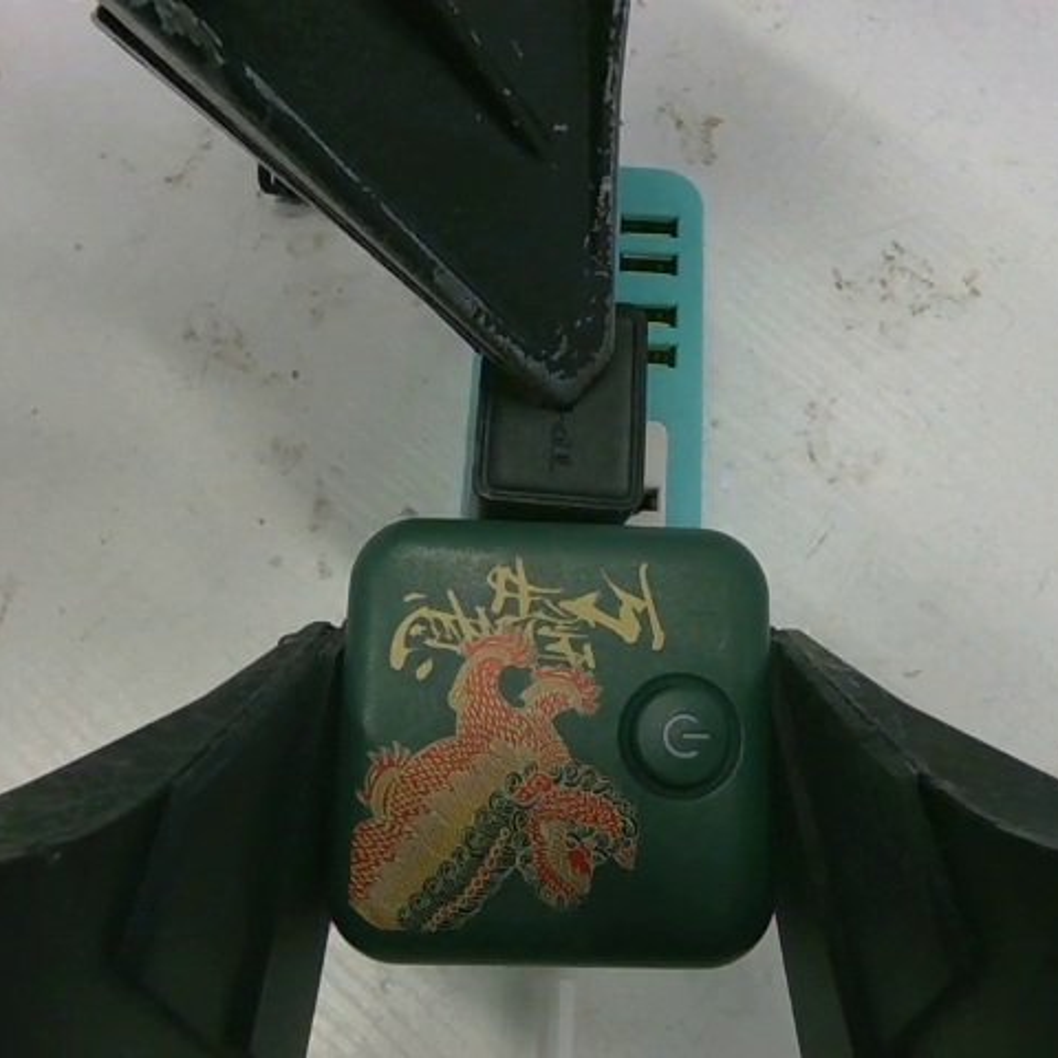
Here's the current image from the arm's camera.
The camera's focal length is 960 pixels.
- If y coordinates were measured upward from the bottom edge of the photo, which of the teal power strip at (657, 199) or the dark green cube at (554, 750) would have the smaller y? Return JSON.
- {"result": "the dark green cube"}
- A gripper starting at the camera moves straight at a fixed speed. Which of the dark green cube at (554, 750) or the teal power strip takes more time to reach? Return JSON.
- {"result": "the teal power strip"}
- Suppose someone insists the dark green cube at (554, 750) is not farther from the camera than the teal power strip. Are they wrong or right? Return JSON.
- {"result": "right"}
